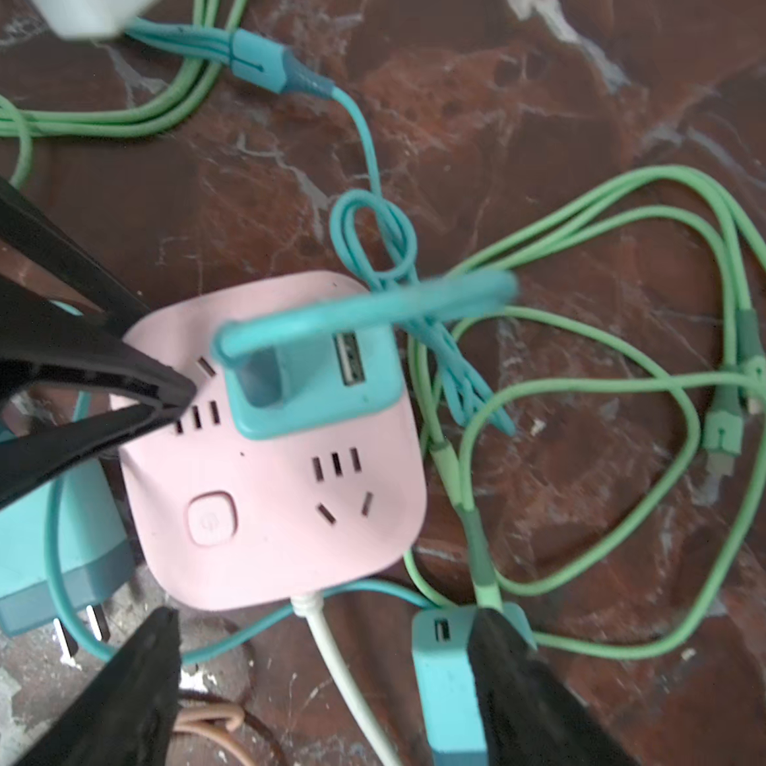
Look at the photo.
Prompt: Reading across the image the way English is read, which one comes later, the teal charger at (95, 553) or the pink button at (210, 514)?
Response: The pink button.

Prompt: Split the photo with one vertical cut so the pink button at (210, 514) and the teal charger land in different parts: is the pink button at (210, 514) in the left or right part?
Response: Right.

